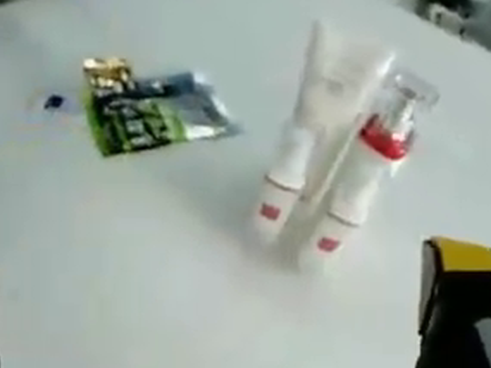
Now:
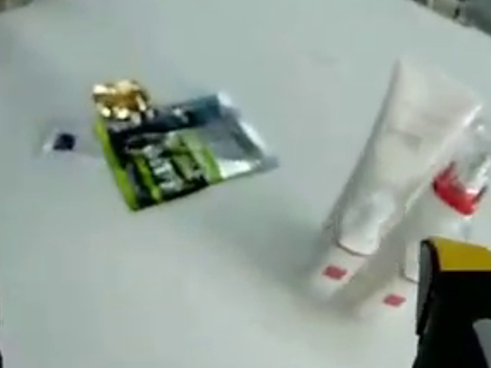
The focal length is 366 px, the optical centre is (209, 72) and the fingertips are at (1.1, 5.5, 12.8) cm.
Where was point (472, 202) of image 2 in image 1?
[400, 147]
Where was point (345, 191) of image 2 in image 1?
[286, 142]
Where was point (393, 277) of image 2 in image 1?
[323, 217]
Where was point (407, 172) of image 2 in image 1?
[334, 119]
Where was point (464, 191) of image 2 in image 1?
[390, 137]
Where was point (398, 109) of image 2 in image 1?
[322, 59]
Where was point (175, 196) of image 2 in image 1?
[143, 148]
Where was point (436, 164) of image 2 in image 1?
[362, 112]
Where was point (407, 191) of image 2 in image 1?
[338, 140]
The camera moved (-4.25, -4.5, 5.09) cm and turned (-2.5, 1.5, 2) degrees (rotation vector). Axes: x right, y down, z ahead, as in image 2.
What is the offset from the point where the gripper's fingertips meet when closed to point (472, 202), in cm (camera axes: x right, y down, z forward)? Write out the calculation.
In image 1: (400, 147)
Lens distortion: too large to triangulate
Depth ≈ 17.6 cm
Right of the camera ≈ 16.6 cm
Down from the camera ≈ 8.2 cm
Offset = (right, down, depth) - fingertips = (16.6, 8.2, 17.6) - (1.1, 5.5, 12.8) = (15.5, 2.7, 4.8) cm
Would closing now pinch that exact spot? no
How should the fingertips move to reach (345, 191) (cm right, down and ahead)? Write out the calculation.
In image 1: (286, 142)
Lens distortion: too large to triangulate
Depth ≈ 24.7 cm
Right of the camera ≈ 10.0 cm
Down from the camera ≈ 8.9 cm
Offset = (right, down, depth) - fingertips = (10.0, 8.9, 24.7) - (1.1, 5.5, 12.8) = (8.9, 3.4, 11.9) cm
Would closing now pinch that exact spot? no
